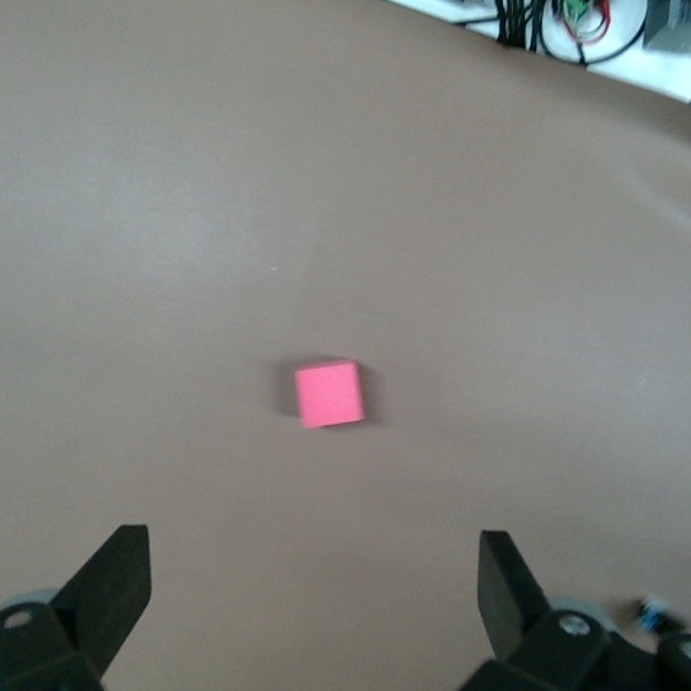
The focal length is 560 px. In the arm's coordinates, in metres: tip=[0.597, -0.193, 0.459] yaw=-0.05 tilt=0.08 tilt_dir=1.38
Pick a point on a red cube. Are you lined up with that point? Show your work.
Red cube: pixel (327, 393)
Going straight down, the gripper lands at: (336, 408)
Gap right in the picture: about -0.009 m
Gap up in the picture: about 0.015 m
Picture right, in the arm's axes = (cos(yaw), sin(yaw)) = (cos(-0.05), sin(-0.05)) = (0.999, -0.050)
Picture up, in the arm's axes = (-sin(yaw), cos(yaw)) = (0.050, 0.999)
Move = gap right * picture right + gap up * picture up = -0.009 * (0.999, -0.050) + 0.015 * (0.050, 0.999) = (-0.008, 0.015) m
Goal = tip + move = (0.597, -0.193) + (-0.008, 0.015) = (0.589, -0.178) m
Length of the move = sqrt((-0.008)^2 + 0.015^2) = 0.017 m
Lined up (within 0.02 m)? 0.017 < 0.02, so yes
